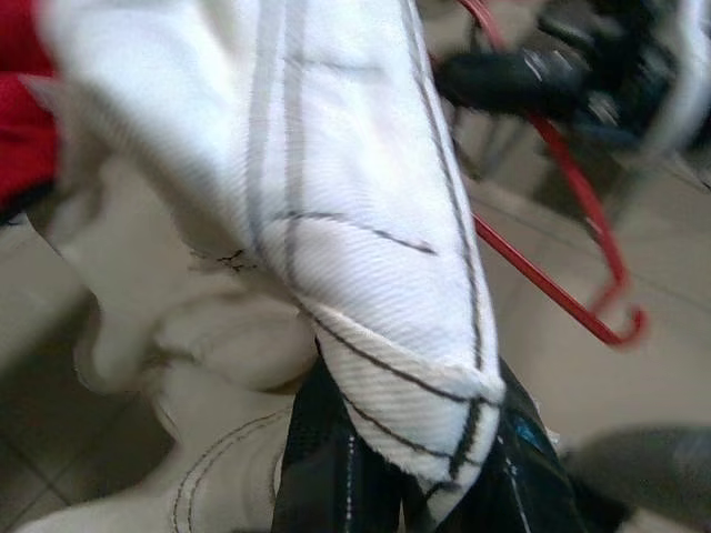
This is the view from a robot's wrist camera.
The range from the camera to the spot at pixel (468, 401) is 2.2 inches.
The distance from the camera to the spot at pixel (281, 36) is 3.2 inches.
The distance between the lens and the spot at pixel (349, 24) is 3.2 inches.
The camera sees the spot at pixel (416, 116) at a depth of 3.0 inches.
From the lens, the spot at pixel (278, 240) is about 2.5 inches away.
